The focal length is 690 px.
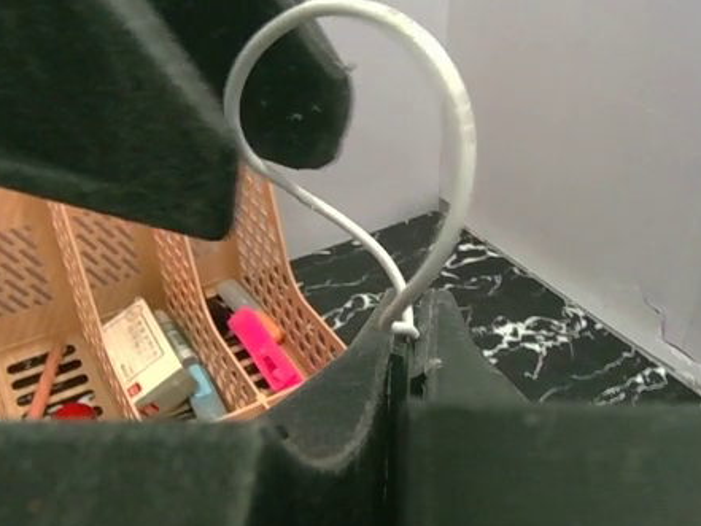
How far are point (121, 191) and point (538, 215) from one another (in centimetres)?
76.3

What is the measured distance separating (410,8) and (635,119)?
298 millimetres

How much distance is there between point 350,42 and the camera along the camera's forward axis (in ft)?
2.530

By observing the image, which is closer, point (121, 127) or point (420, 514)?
point (420, 514)

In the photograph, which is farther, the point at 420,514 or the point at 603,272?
the point at 603,272

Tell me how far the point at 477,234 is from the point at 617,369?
0.912 ft

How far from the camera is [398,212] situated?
0.936 meters

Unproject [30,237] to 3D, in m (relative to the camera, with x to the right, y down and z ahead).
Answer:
(-0.275, -0.024, 0.646)

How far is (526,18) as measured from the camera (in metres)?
0.721

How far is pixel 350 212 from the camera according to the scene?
2.923 ft

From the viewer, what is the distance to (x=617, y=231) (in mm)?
704

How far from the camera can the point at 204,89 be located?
0.258 ft

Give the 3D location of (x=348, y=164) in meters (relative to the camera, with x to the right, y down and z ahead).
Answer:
(0.001, -0.122, 0.854)

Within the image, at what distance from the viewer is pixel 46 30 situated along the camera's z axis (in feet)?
0.243

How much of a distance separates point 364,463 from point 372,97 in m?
0.802

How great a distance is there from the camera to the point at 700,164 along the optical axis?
0.597 m

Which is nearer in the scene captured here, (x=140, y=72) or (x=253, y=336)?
(x=140, y=72)

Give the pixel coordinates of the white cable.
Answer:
[461, 121]
